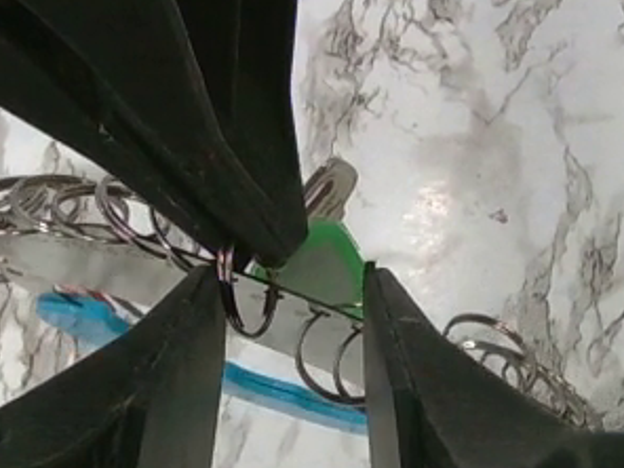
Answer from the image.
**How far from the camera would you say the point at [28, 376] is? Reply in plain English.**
It's about 40.7 cm away.

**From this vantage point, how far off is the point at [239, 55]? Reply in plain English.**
13.1 cm.

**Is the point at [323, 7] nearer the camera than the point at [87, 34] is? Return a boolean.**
False

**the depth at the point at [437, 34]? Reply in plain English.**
Approximately 43.0 cm.

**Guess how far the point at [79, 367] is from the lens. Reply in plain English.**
Depth: 9.9 cm.

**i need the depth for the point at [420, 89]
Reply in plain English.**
The point at [420, 89] sits about 41.9 cm away.

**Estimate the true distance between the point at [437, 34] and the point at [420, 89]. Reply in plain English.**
That's roughly 3.5 cm.

